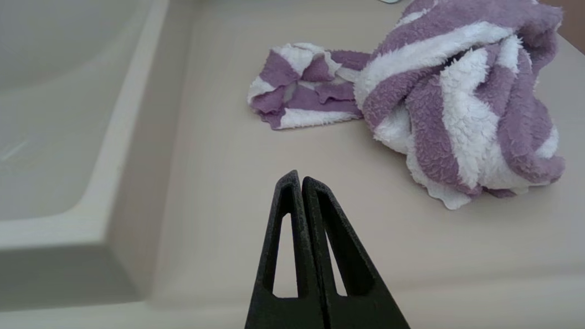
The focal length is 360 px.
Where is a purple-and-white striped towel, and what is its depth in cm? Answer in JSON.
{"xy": [440, 90], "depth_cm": 20.0}
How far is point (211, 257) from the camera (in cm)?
21.3
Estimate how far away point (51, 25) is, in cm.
35.2
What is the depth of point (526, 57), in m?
0.203
